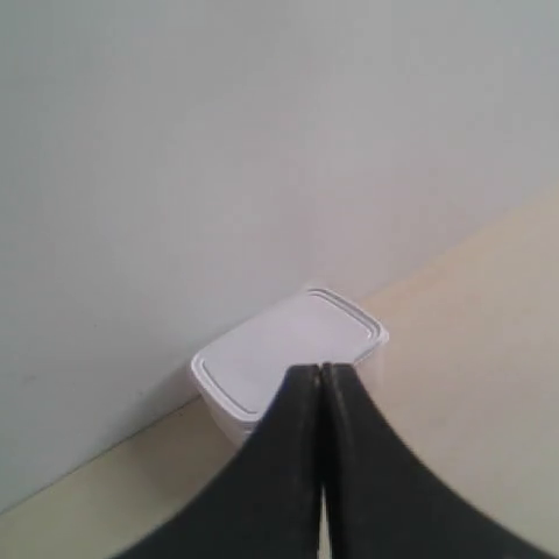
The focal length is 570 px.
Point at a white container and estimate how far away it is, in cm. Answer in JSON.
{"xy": [238, 373], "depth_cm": 56.4}
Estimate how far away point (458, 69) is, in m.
0.65
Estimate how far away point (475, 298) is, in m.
0.70
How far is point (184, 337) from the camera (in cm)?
58.3
